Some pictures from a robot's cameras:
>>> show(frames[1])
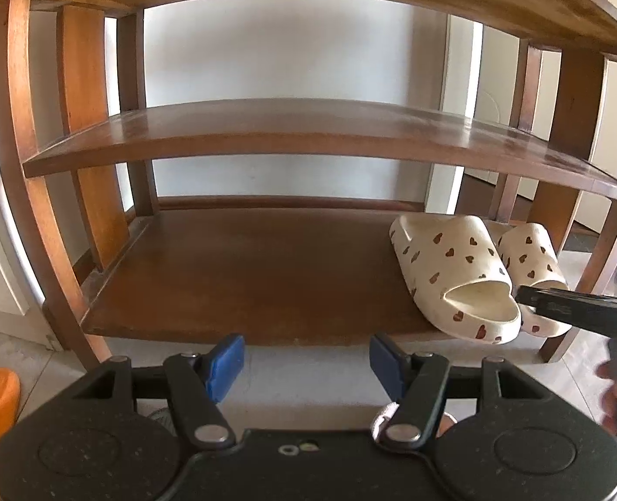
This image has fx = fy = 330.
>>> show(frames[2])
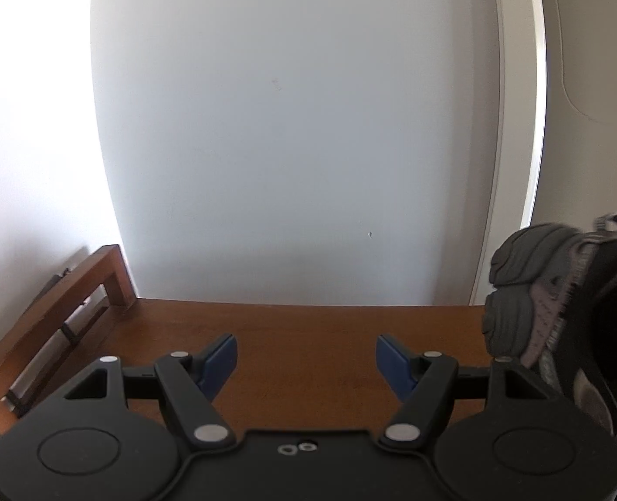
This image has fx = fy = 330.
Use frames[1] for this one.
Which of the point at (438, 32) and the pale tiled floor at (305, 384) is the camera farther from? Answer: I'd go with the point at (438, 32).
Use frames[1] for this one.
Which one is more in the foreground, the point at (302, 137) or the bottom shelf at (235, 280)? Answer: The point at (302, 137) is nearer the lens.
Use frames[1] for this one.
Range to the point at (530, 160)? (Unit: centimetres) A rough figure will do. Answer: It's roughly 25 cm from the lens.
